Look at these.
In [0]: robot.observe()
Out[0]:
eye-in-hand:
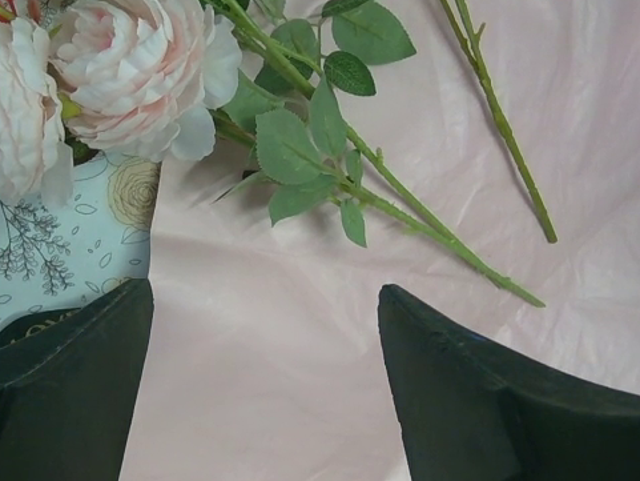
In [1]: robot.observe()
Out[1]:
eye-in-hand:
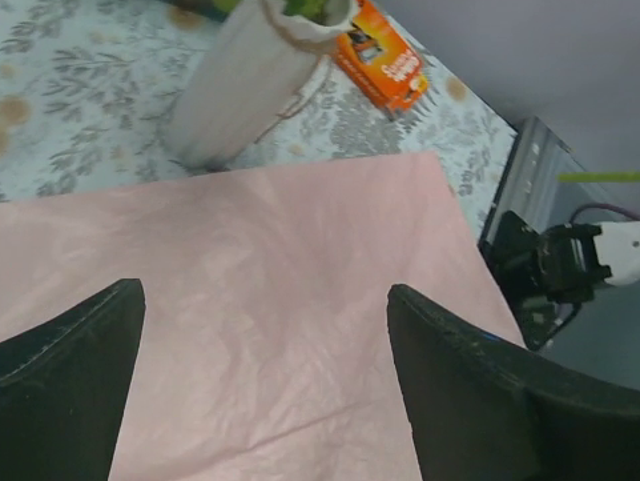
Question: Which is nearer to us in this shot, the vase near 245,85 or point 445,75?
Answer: the vase near 245,85

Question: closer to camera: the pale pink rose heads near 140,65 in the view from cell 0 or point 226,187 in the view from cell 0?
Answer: the pale pink rose heads near 140,65 in the view from cell 0

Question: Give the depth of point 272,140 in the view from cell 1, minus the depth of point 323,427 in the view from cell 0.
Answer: 9.5 in

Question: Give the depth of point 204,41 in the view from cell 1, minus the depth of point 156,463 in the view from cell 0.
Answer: 11.5 in

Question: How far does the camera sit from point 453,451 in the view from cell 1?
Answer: 3.9 in

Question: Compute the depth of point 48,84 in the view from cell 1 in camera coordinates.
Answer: 18.8 in

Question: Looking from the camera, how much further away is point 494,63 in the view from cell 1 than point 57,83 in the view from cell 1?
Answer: 12.7 in

